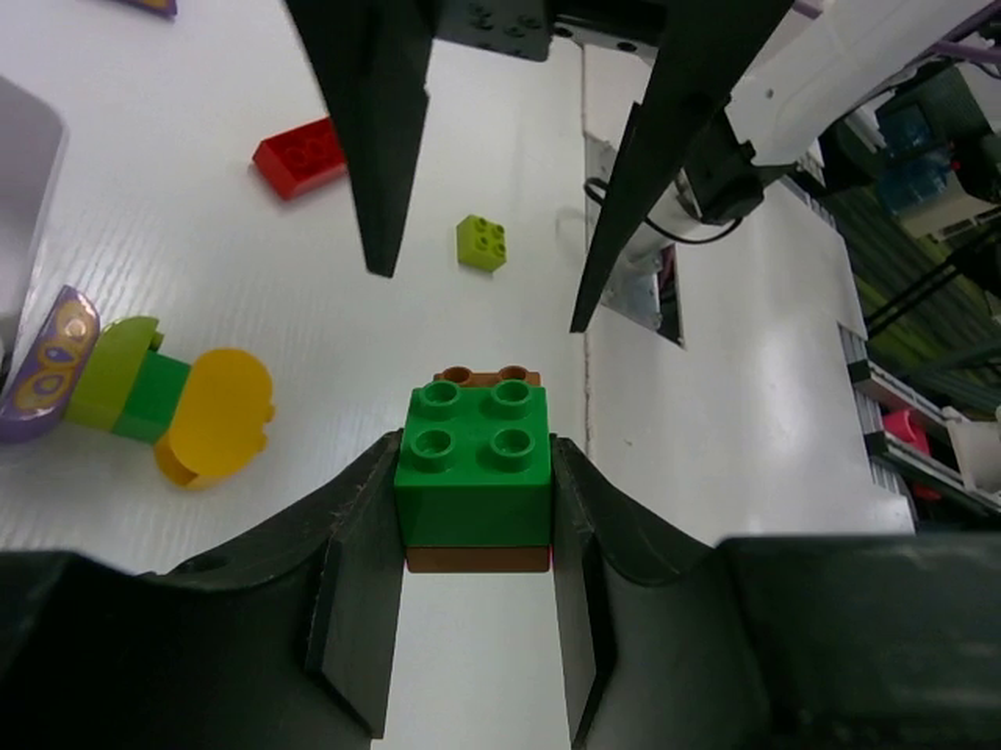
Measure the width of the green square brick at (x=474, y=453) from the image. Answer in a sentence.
To grasp the green square brick at (x=474, y=453), the gripper must open about 3.1 cm.
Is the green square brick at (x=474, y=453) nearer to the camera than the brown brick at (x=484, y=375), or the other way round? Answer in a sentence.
Depth-wise, of the brown brick at (x=484, y=375) and the green square brick at (x=474, y=453), the nearer is the green square brick.
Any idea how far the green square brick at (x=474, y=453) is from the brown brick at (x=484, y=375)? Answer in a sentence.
The distance of the green square brick at (x=474, y=453) from the brown brick at (x=484, y=375) is about 2.9 cm.
